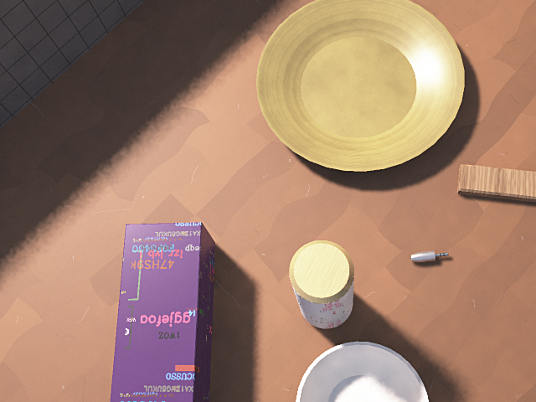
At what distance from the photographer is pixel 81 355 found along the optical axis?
661mm

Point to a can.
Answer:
(323, 283)

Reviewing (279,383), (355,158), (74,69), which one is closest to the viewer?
(279,383)

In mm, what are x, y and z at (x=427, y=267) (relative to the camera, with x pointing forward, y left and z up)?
(653, -160, -67)

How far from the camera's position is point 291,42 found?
74.3 centimetres

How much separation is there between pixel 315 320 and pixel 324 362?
41mm

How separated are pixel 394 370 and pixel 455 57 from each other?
1.112 ft

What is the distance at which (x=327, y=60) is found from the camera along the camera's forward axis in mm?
743

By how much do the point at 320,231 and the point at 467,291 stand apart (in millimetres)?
157

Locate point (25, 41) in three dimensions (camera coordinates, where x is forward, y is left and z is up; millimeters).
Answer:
(705, 263, 173)

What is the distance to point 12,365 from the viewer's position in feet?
2.18

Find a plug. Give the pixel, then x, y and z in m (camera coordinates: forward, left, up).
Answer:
(426, 256), at (0.646, -0.157, -0.055)

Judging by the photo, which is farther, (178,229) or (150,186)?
(150,186)

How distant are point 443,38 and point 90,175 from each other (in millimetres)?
419

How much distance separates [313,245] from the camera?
1.753 ft

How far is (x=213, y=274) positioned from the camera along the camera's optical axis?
0.67m

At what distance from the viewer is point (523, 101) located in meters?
0.70

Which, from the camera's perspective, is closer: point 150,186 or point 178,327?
point 178,327

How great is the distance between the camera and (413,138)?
686mm
